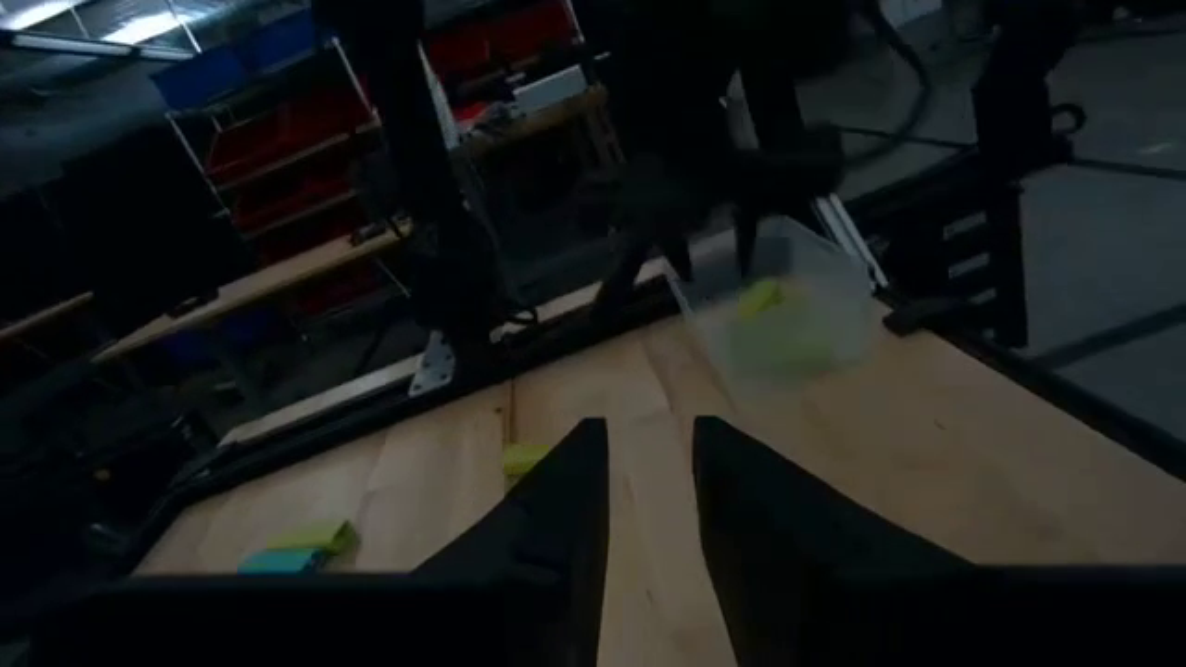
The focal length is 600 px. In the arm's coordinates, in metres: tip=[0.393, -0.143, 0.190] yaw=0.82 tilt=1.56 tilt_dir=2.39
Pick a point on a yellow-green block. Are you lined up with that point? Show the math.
Yellow-green block: at (330, 536)
Going straight down, the gripper lands: below the image
Gap right in the image ≈ -0.284 m
Gap up in the image ≈ 0.282 m
Image right, in the arm's axes = (cos(yaw), sin(yaw)) = (cos(0.82), sin(0.82)) = (0.682, 0.731)
Image up, in the arm's axes = (-sin(yaw), cos(yaw)) = (-0.731, 0.682)
Move = gap right · image right + gap up · image up = -0.284 · (0.682, 0.731) + 0.282 · (-0.731, 0.682) = (-0.400, -0.015) m
Target = tip + move = (0.393, -0.143) + (-0.400, -0.015) = (-0.007, -0.158) m
Length of the move = √((-0.400)² + (-0.015)²) = 0.400 m
Lined up (within 0.02 m)? 0.400 ≥ 0.02, so no
